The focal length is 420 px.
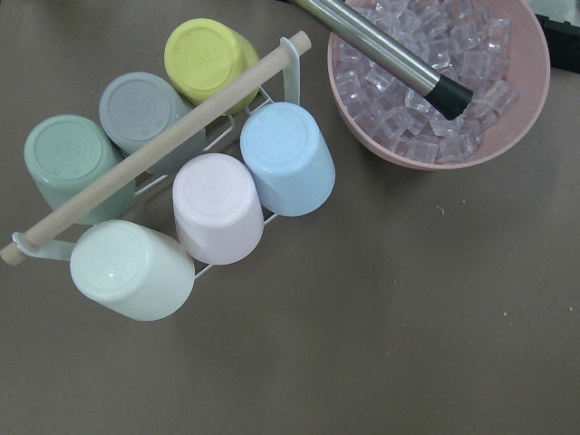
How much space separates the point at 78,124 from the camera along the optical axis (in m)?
0.295

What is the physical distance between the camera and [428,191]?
454 mm

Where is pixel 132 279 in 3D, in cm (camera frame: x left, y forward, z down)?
(10.4, 27.8, 3.9)

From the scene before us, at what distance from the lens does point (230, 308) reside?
43.5 cm

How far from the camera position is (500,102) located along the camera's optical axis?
0.412 metres

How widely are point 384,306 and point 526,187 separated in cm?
20.3

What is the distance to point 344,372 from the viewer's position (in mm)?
429

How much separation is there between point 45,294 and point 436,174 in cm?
42.9

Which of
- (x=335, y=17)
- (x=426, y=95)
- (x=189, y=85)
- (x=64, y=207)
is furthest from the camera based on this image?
(x=426, y=95)

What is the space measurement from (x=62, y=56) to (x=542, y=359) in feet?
1.995

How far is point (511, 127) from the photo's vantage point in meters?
0.393

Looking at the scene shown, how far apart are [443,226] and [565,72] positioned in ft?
0.755

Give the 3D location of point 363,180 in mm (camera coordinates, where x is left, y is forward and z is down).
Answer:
(-79, 454, -42)

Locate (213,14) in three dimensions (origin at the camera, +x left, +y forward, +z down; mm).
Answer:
(87, 475, -232)

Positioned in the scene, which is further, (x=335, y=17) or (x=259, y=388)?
(x=259, y=388)

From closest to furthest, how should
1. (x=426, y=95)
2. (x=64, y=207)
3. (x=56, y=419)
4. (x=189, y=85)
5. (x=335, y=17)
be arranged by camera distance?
1. (x=64, y=207)
2. (x=189, y=85)
3. (x=335, y=17)
4. (x=426, y=95)
5. (x=56, y=419)

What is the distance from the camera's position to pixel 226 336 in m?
0.432

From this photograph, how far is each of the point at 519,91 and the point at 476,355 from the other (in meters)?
0.266

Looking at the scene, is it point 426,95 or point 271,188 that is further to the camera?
point 426,95

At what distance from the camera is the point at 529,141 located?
46.3cm

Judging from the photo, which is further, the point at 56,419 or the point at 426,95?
the point at 56,419

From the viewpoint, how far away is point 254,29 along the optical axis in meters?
0.474

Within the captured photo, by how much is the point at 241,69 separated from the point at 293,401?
1.045ft
